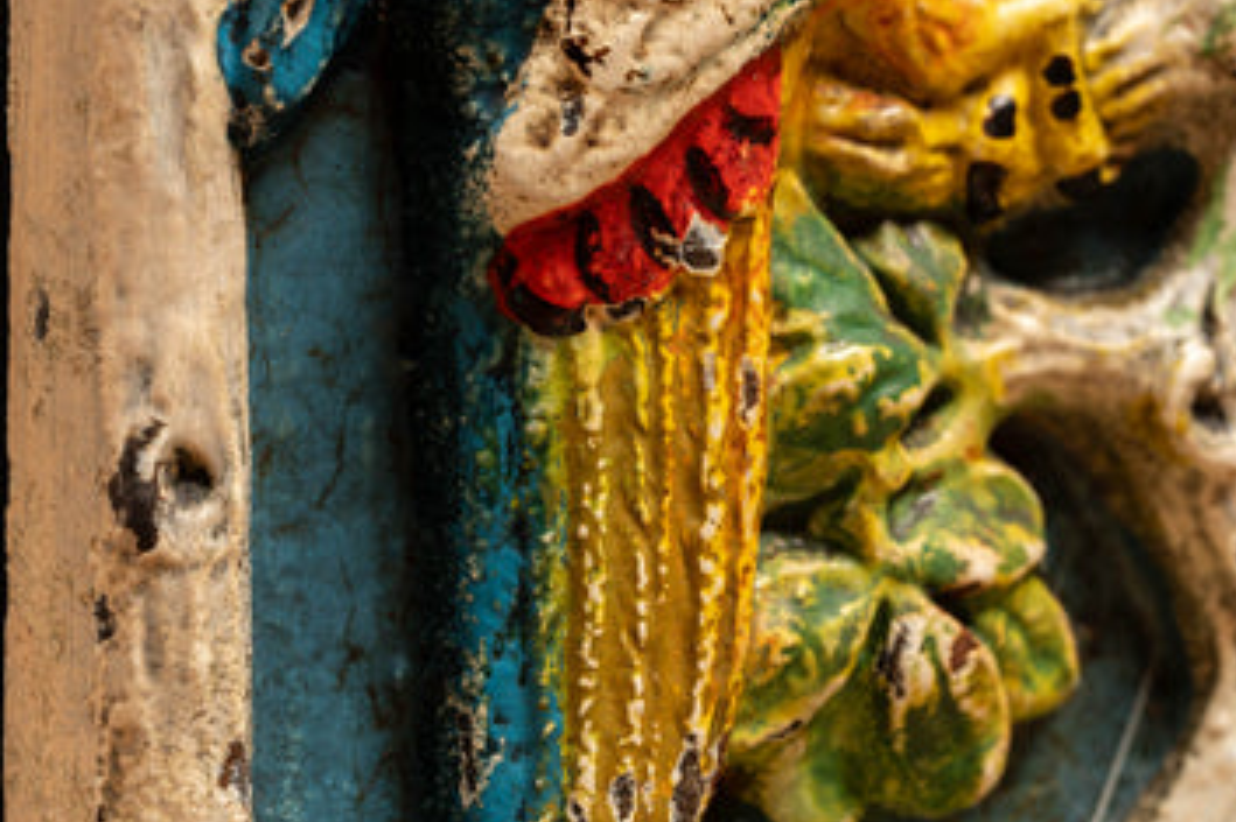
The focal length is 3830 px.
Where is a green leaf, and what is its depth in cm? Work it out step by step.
Location: (831, 358)
Endpoints: (793, 176), (842, 484)
Size in the image = √((842 − 793)² + (484 − 176)²) = 312 px
True size ≈ 1.8 cm
Distance from the camera = focal length × true size ÷ size in the image = 3830 × 1.8 ÷ 312 = 22.1 cm
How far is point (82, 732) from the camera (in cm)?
19.8
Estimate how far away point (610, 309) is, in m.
0.206
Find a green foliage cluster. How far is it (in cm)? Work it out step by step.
Location: (884, 547)
Endpoints: (884, 225), (898, 813)
Size in the image = √((898 − 884)² + (813 − 225)²) = 588 px
True size ≈ 3.4 cm
Distance from the camera = focal length × true size ÷ size in the image = 3830 × 3.4 ÷ 588 = 22.1 cm
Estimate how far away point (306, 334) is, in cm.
20.6
